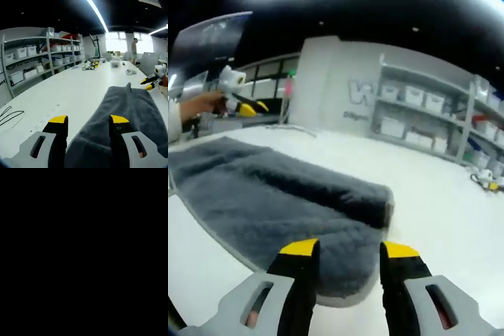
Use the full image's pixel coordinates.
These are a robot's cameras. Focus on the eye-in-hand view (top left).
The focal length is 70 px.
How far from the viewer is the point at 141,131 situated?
14.3 cm

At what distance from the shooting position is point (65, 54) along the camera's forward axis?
373.1cm

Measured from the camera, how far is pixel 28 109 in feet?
1.113

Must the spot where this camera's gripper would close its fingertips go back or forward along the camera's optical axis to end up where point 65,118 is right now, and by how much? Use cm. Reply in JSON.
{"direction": "back", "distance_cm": 2.4}

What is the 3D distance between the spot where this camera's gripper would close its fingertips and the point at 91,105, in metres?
0.213

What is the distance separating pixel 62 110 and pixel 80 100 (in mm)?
108

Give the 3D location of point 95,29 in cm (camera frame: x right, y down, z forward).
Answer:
(74.6, -371.9, 403.3)

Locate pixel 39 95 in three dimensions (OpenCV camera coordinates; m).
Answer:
(-0.340, 0.092, 0.490)

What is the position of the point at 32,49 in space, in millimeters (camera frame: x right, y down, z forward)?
(-1403, -930, 1490)

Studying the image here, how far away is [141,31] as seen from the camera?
10.530 feet

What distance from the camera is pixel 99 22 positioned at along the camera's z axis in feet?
9.898

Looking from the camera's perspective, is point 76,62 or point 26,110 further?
point 76,62

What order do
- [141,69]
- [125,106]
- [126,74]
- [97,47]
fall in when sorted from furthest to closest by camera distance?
[97,47]
[141,69]
[126,74]
[125,106]

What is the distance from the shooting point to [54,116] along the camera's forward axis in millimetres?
288

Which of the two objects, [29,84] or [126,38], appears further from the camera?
[126,38]

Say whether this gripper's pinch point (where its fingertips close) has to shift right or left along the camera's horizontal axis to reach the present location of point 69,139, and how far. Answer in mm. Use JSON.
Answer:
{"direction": "left", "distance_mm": 52}

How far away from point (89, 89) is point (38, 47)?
2.828 metres

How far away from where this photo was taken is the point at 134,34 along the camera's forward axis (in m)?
3.679

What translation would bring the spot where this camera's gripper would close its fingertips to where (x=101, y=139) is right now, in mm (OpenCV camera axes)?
(45, 110, 43)

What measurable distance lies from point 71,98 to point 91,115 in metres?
0.179

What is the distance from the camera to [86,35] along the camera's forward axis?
497.7 centimetres

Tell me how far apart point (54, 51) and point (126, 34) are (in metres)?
5.218

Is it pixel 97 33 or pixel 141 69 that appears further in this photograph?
pixel 97 33

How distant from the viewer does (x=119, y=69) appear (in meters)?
0.863

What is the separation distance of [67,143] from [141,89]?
47.8 cm

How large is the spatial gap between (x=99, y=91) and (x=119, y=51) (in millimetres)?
3724

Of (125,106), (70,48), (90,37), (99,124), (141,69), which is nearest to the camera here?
(99,124)
